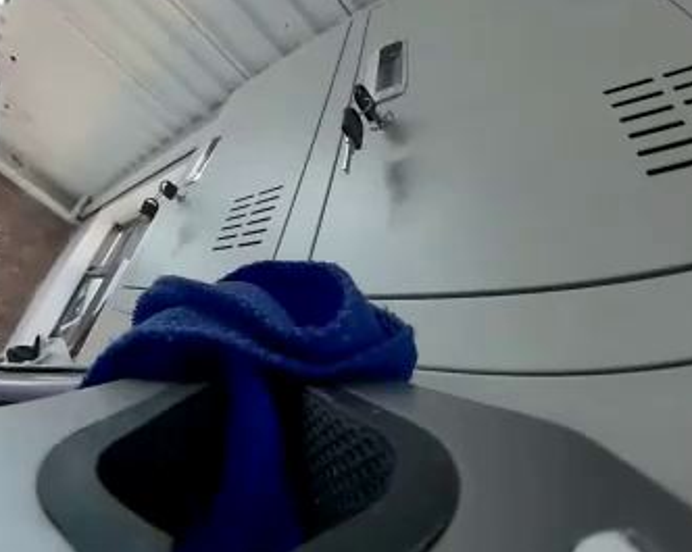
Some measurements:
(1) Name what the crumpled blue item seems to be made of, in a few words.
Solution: Soft, fuzzy towel-like fabric.
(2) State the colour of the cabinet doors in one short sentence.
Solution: The cabinet doors are light grey.
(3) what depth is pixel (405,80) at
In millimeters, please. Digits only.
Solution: 232
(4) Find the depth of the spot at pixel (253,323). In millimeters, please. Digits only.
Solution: 94
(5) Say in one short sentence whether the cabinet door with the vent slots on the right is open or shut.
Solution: The door is shut.
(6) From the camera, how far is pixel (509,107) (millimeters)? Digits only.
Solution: 166
